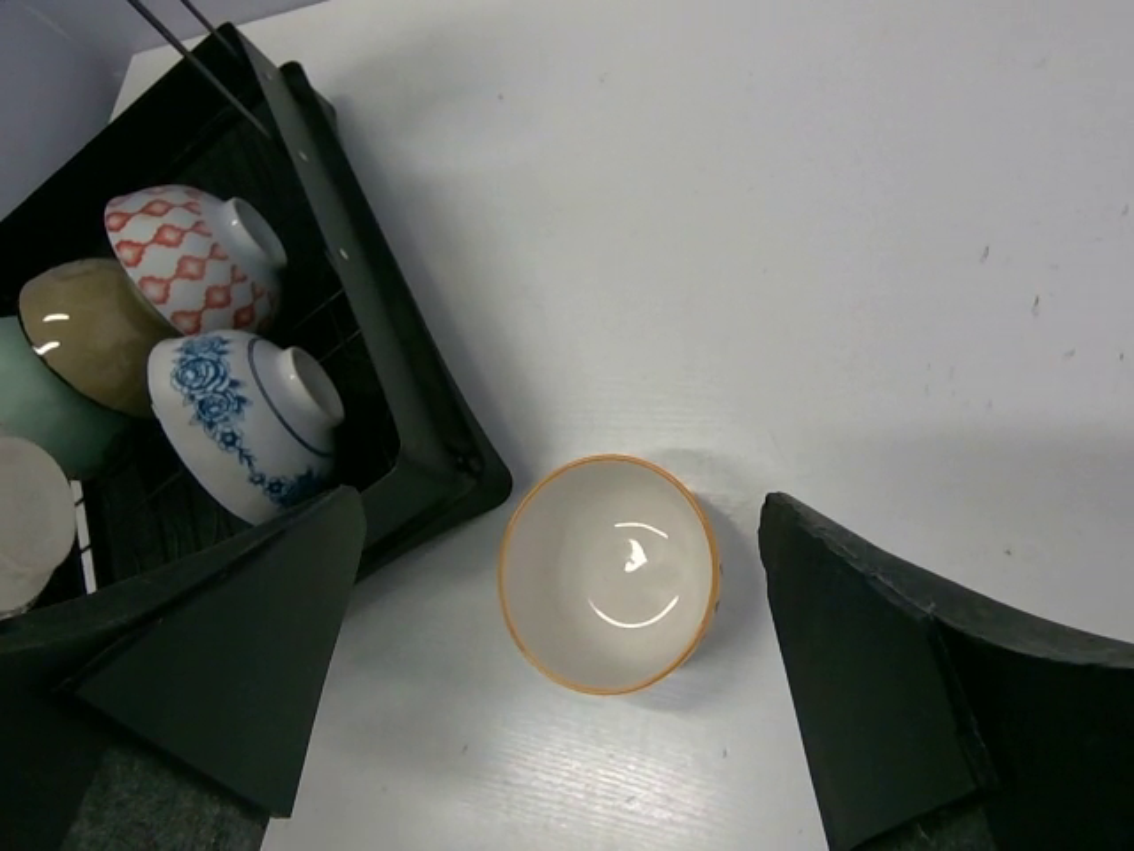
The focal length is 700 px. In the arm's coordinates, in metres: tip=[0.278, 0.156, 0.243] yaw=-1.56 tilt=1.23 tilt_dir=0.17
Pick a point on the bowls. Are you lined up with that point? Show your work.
Bowls: at (240, 417)
Going straight down, the gripper lands at: (758, 591)
Gap right in the picture ≈ -0.214 m
Gap up in the picture ≈ 0.076 m
Picture right, in the arm's axes = (cos(yaw), sin(yaw)) = (cos(-1.56), sin(-1.56)) = (0.011, -1.000)
Picture up, in the arm's axes = (-sin(yaw), cos(yaw)) = (1.000, 0.011)
Move = gap right × picture right + gap up × picture up = -0.214 × (0.011, -1.000) + 0.076 × (1.000, 0.011) = (0.074, 0.215) m
New position = tip + move = (0.278, 0.156) + (0.074, 0.215) = (0.352, 0.371) m
Distance to move = √(0.074² + 0.215²) = 0.227 m
Lined up (within 0.02 m)? 0.227 ≥ 0.02, so no
